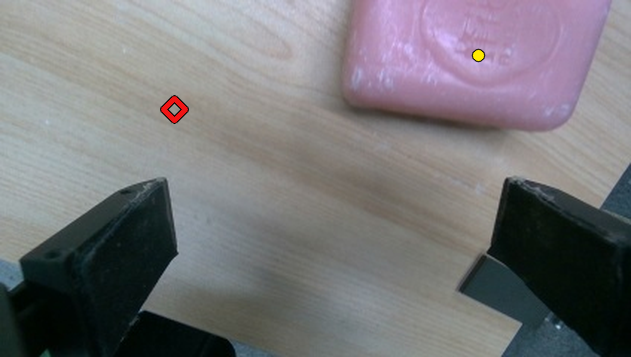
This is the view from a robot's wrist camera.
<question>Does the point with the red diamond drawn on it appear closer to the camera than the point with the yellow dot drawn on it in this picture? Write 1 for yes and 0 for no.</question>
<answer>0</answer>
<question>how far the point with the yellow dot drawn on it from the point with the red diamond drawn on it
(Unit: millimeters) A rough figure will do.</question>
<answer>The actual distance between the point with the yellow dot drawn on it and the point with the red diamond drawn on it is close to 106 mm.</answer>
